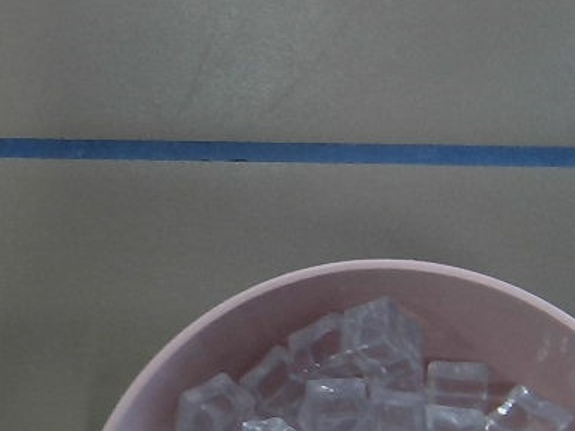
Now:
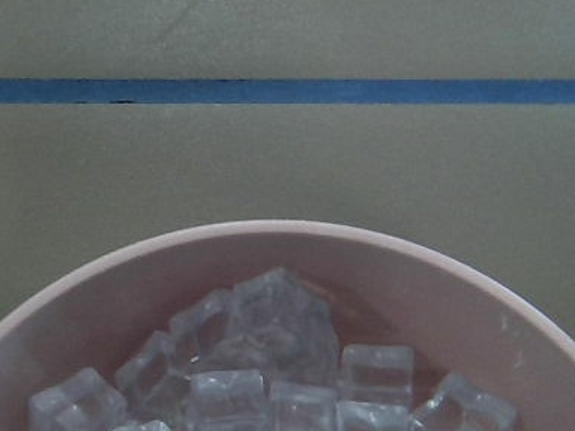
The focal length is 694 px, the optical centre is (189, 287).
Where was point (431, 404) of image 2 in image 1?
[501, 411]
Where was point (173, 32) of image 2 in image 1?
[280, 104]
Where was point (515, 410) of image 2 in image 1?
[572, 415]
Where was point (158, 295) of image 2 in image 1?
[287, 315]
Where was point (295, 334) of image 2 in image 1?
[392, 349]
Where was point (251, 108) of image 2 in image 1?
[344, 167]
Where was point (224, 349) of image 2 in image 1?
[333, 361]
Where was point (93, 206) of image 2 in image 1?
[213, 245]
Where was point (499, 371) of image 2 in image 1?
[558, 383]
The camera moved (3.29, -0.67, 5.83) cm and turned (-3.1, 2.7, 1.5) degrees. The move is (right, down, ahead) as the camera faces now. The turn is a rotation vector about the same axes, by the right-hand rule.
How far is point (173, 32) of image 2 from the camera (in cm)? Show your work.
In image 1: (280, 104)
Lens distortion: small
Corrected for the turn = (280, 104) rotated by (3.1, -2.7, -1.5) degrees = (243, 62)
Disparity in x = 243 - 173 = 70 px
Pixels from centre = 243 - 189 = 54 px
Depth = (focal length * move right - pixels from centre * move ahead) / disparity = (694 * 3.29 - 54 * 5.83) / 70 = (2283.26 - 314.82) / 70 = 1968.44 / 70 = 28.1 cm
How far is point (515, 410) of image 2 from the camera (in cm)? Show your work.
In image 1: (572, 415)
Lens distortion: small
Corrected for the turn = (572, 415) rotated by (3.1, -2.7, -1.5) degrees = (530, 365)
Disparity in y = 365 - 410 = -45 px
Pixels from centre = 365 - 287 = 78 px
Depth = (focal length * move down - pixels from centre * move ahead) / disparity = (694 * (-0.67) - 78 * 5.83) / (-45) = (-464.98 - 454.74) / (-45) = -919.72 / (-45) = 20.4 cm
